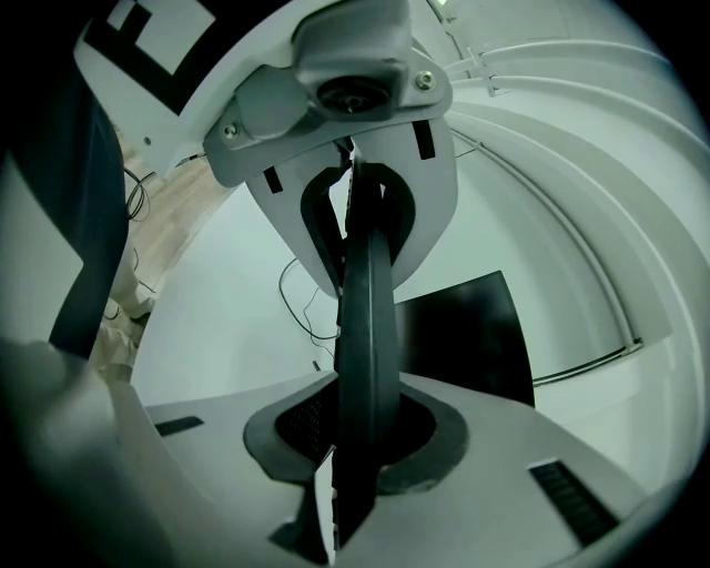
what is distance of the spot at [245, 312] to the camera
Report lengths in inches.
Estimated at 13.0 inches.

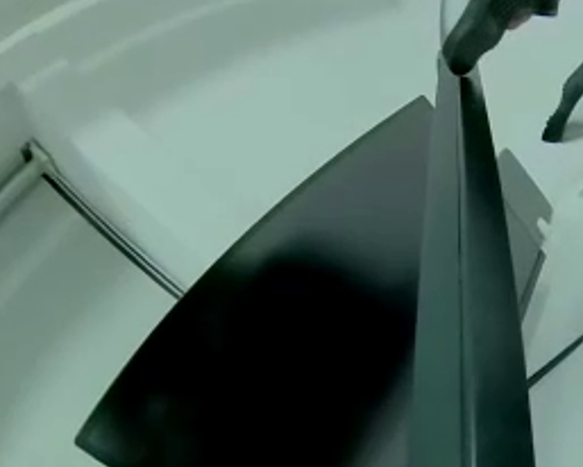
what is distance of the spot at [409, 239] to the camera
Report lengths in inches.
Estimated at 16.9 inches.

